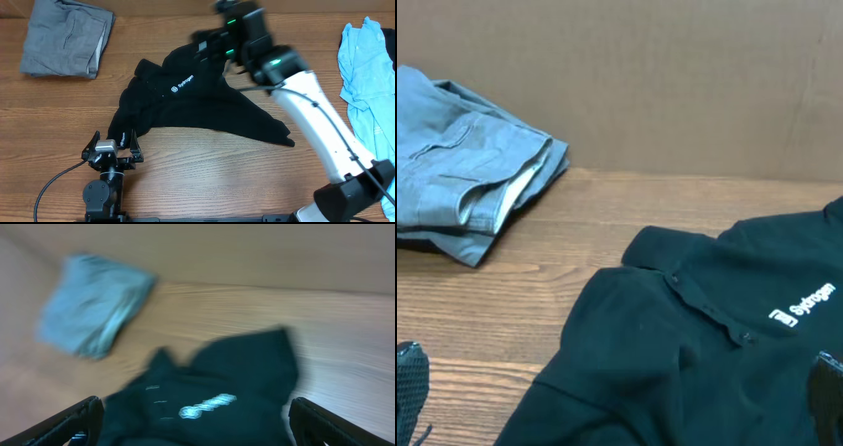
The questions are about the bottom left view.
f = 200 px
How far away along the pointing direction is the shirt at x=240, y=372 from the gripper fingertips? Report lengths in inches. A rough figure will do. Answer: Roughly 10 inches.
Which direction and how far sideways to align the fingertips with the shirt at x=240, y=372? Report lengths in inches. A rough figure will do. Answer: 3 inches to the right.
